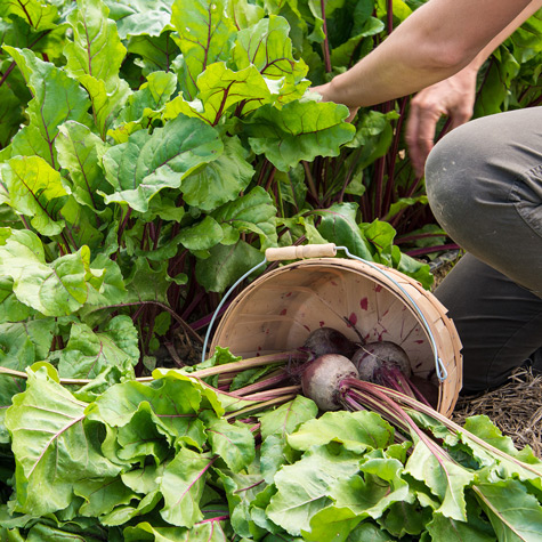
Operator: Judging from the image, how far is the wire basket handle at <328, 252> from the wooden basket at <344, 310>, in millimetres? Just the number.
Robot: 223
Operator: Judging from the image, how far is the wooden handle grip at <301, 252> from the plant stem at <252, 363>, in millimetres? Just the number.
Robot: 186
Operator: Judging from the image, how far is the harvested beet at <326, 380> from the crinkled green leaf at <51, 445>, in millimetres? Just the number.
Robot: 378
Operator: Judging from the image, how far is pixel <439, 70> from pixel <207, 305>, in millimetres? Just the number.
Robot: 547
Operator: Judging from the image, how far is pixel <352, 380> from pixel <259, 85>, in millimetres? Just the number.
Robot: 401
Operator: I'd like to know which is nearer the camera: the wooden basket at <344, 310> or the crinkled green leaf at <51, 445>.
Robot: crinkled green leaf
